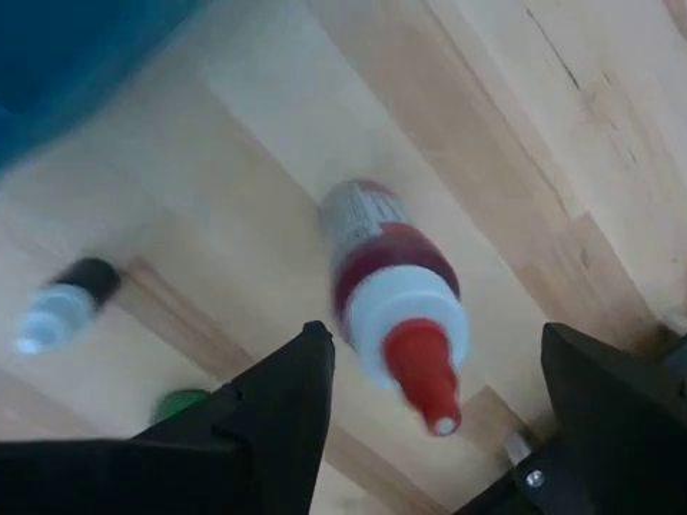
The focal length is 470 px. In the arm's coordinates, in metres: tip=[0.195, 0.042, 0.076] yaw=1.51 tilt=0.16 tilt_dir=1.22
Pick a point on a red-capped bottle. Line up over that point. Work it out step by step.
Red-capped bottle: pixel (392, 309)
Going straight down, the gripper lands at: (440, 339)
Gap right in the image ≈ -0.012 m
Gap up in the image ≈ 0.009 m
Image right, in the arm's axes = (cos(yaw), sin(yaw)) = (cos(1.51), sin(1.51)) = (0.061, 0.998)
Image up, in the arm's axes = (-sin(yaw), cos(yaw)) = (-0.998, 0.061)
Move = gap right × image right + gap up × image up = -0.012 × (0.061, 0.998) + 0.009 × (-0.998, 0.061) = (-0.010, -0.011) m
New position = tip + move = (0.195, 0.042) + (-0.010, -0.011) = (0.185, 0.031) m
Distance to move = √((-0.010)² + (-0.011)²) = 0.015 m
Lined up before moving (within 0.02 m)? 0.015 < 0.02, so yes
